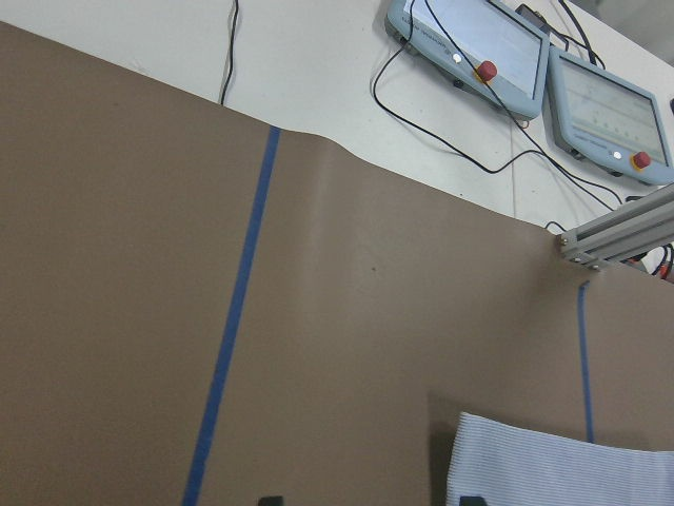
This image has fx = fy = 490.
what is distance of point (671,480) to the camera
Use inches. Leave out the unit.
21.2
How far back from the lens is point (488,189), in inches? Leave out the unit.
28.8
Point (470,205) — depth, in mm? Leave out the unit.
546
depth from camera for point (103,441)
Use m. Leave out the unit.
0.317
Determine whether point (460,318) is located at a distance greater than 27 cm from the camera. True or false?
true
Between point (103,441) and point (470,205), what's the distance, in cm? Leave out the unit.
41.7
